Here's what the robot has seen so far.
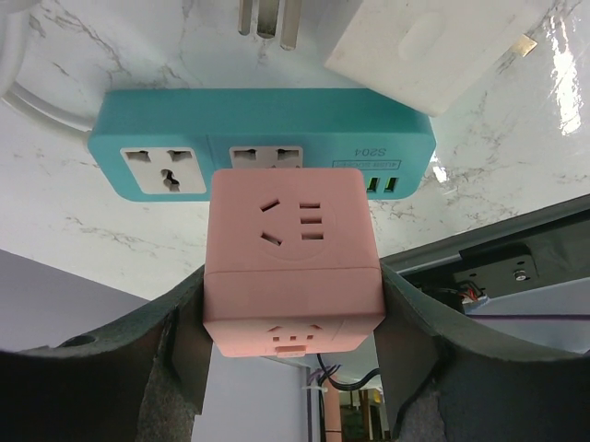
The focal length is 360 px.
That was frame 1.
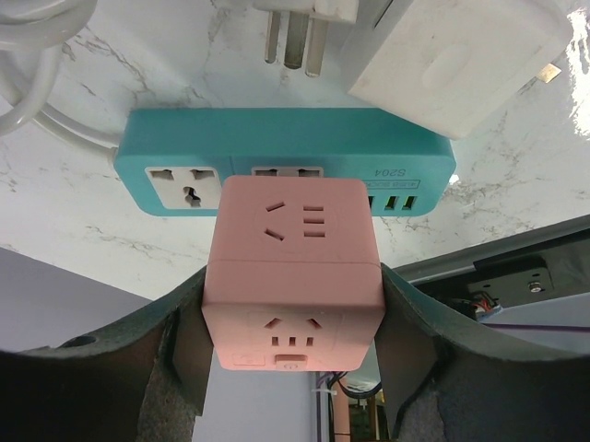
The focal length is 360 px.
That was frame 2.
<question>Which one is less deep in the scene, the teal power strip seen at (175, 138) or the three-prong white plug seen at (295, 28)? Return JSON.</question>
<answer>{"answer": "three-prong white plug"}</answer>
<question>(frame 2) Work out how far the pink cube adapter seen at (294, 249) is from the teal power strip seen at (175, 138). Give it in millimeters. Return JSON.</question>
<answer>{"answer_mm": 83}</answer>
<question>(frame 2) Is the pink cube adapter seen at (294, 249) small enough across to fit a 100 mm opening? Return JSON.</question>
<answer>{"answer": true}</answer>
